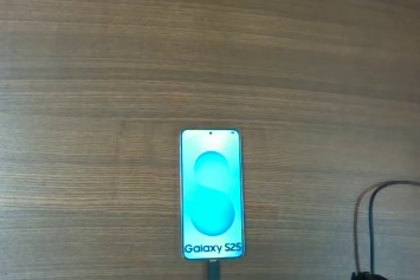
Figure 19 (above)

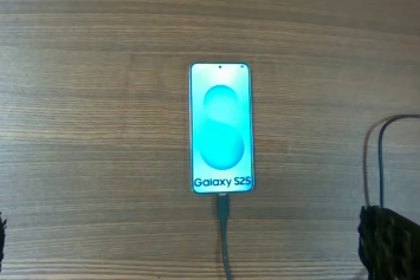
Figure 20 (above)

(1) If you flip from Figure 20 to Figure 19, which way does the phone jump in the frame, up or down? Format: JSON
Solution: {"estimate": "down"}
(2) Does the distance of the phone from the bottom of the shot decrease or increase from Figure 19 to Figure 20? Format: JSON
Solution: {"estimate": "increase"}
